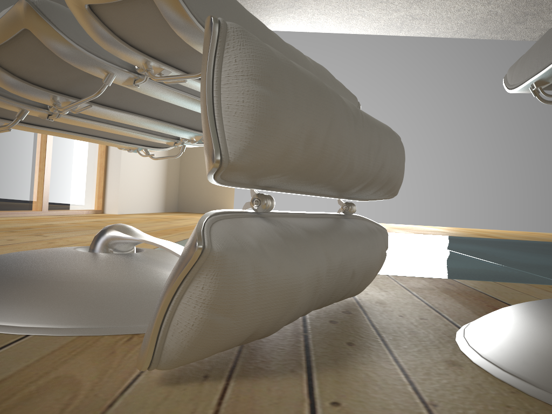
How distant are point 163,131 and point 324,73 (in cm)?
29

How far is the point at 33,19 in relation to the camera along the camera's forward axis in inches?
19.1

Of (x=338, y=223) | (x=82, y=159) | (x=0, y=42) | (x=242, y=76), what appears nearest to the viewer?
(x=242, y=76)

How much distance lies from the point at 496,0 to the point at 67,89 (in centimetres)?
549

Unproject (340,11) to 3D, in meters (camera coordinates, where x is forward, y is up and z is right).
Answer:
(5.56, 2.11, 0.76)

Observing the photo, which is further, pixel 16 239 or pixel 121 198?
pixel 121 198

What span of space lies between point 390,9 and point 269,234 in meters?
5.56

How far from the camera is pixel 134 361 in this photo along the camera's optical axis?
17.7 inches

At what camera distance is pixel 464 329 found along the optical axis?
626 millimetres

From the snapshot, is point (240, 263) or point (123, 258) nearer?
point (240, 263)

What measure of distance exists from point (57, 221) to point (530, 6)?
515 centimetres

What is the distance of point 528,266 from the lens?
5.13 feet

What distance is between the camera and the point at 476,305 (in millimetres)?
832

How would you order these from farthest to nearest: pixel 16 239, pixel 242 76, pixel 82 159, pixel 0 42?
pixel 82 159, pixel 16 239, pixel 0 42, pixel 242 76

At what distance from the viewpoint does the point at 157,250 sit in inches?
32.5

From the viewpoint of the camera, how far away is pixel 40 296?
562 millimetres

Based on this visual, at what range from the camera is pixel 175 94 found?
2.17 ft

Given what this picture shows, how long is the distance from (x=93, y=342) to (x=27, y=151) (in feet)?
9.39

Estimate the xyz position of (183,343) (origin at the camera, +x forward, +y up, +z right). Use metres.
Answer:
(0.39, -0.12, -0.08)

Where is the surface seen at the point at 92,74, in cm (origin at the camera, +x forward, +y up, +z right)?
(56, 14, -22)

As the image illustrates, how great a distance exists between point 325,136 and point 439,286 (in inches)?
27.3

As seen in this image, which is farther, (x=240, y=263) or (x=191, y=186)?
(x=191, y=186)

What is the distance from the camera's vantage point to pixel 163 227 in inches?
104
